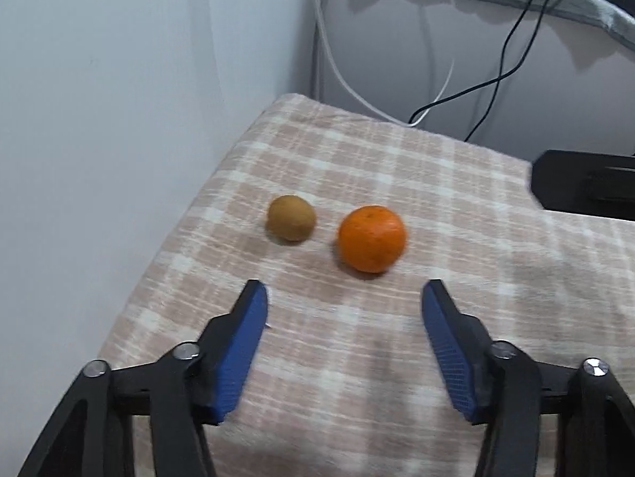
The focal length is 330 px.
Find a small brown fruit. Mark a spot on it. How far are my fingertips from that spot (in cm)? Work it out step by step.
Where the fingertips would meet: at (344, 287), depth ≈ 13.1 cm
Small brown fruit: at (290, 213), depth ≈ 18.4 cm
Ahead = object depth − fingertip depth = 18.4 − 13.1 = 5.3 cm
Right of the fingertips ≈ -3.1 cm
Down from the fingertips ≈ -2.8 cm
Total distance = √(ahead² + right² + down²) = √(5.3² + (-3.1)² + (-2.8)²) = 6.7 cm
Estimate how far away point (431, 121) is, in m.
0.454
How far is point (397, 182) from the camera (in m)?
0.247
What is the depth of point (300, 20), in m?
0.325
